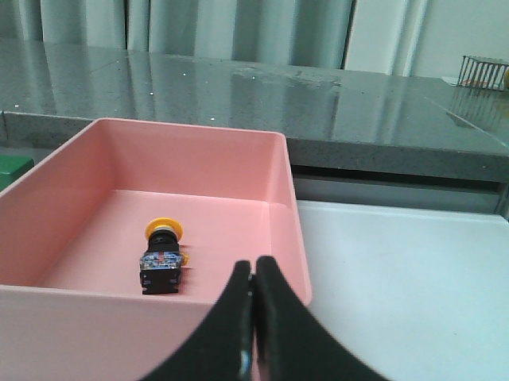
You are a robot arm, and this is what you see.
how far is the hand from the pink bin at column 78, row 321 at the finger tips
16.0 cm

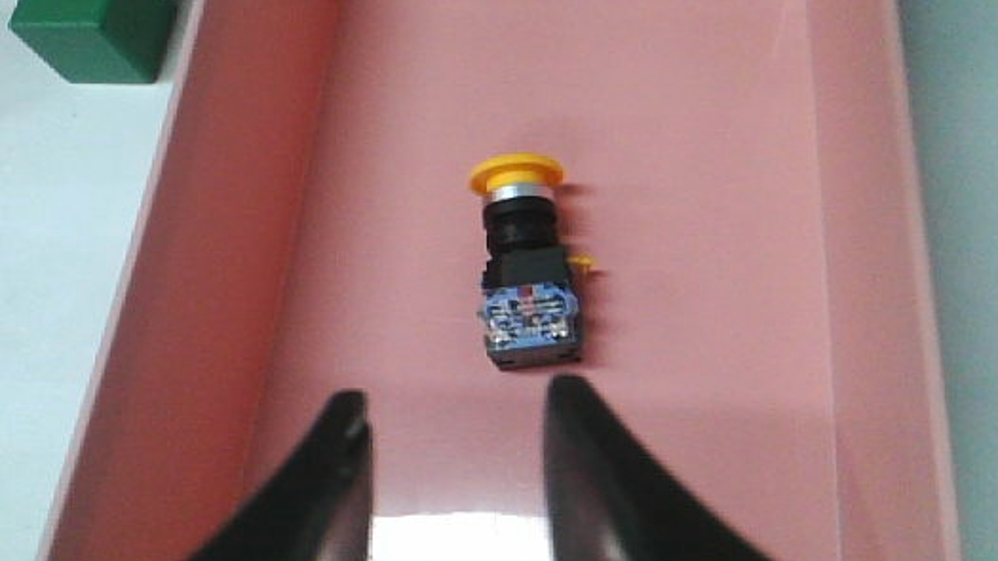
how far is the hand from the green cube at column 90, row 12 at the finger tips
37.0 cm

